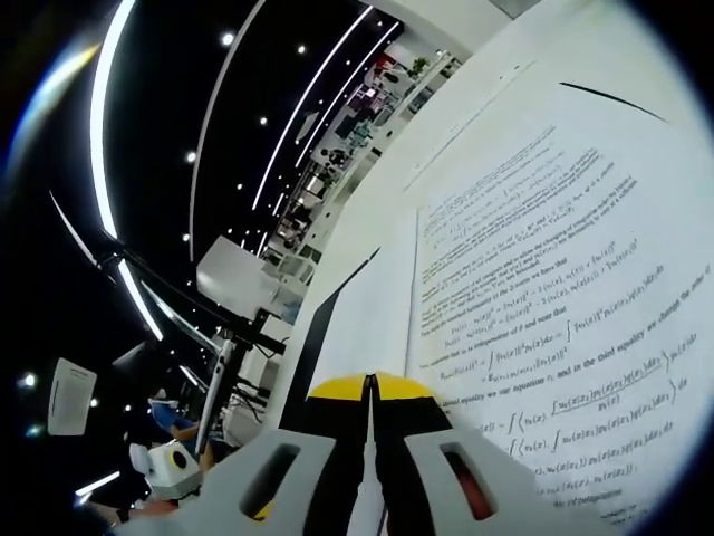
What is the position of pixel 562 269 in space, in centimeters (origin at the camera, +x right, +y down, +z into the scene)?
(8.4, -0.2, 7.5)

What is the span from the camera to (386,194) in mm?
466

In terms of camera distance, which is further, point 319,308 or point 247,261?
point 247,261

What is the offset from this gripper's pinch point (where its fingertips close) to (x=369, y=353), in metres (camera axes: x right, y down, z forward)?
(-0.001, 0.007, 0.069)

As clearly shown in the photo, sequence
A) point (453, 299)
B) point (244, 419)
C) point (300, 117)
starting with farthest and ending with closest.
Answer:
1. point (300, 117)
2. point (244, 419)
3. point (453, 299)

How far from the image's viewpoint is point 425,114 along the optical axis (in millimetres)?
596

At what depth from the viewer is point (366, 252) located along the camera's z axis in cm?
38.0

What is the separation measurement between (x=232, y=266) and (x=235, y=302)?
0.710 metres

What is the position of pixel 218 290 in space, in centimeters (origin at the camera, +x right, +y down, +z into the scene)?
(-292.7, 35.0, 401.9)

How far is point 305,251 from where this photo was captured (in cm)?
325.5

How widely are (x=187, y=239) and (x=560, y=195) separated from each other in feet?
15.302

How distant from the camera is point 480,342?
100 millimetres

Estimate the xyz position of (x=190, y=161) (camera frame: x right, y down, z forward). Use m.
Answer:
(-2.324, -1.480, 2.217)

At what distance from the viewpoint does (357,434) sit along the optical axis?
0.204 feet

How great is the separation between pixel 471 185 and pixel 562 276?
12.5 cm

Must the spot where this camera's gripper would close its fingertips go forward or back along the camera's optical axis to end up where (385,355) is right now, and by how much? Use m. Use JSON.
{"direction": "forward", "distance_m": 0.045}

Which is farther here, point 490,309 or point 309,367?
point 309,367

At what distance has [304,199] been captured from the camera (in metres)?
5.442

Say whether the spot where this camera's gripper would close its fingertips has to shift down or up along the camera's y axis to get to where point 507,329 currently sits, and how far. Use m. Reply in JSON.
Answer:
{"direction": "up", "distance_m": 0.037}

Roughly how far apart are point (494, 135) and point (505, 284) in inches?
7.33

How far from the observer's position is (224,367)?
37.5 cm

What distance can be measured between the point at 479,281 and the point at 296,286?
356.0 cm

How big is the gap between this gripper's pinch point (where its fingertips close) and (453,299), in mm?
67

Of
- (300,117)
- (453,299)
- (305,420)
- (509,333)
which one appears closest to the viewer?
(305,420)

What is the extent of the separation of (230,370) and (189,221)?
3884 millimetres

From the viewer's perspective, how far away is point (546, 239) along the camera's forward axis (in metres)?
0.089
